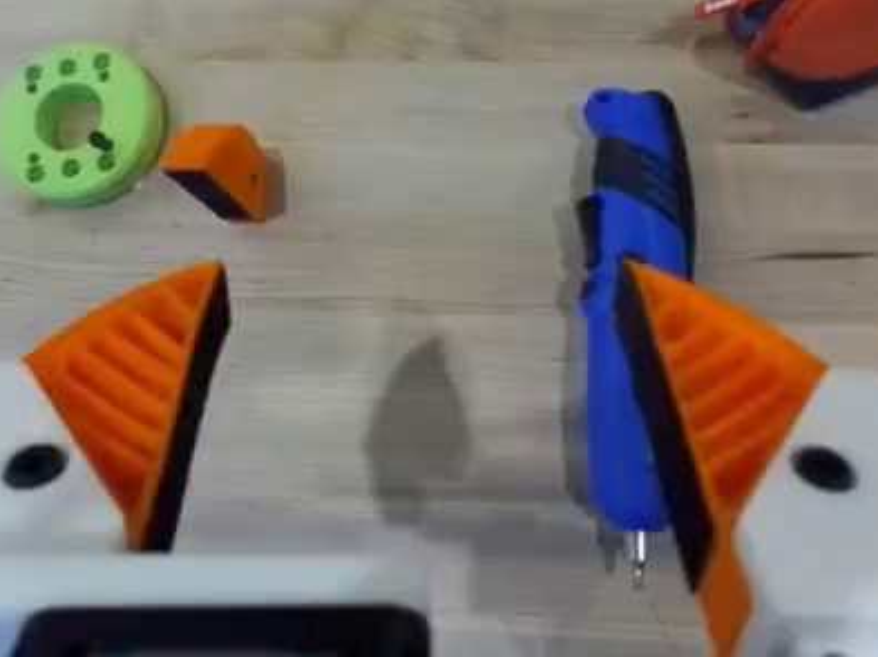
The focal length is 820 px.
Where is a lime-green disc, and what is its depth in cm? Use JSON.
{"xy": [83, 175], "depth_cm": 42.2}
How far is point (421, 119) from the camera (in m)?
0.436
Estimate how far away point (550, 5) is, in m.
0.444
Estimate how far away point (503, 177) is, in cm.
42.5
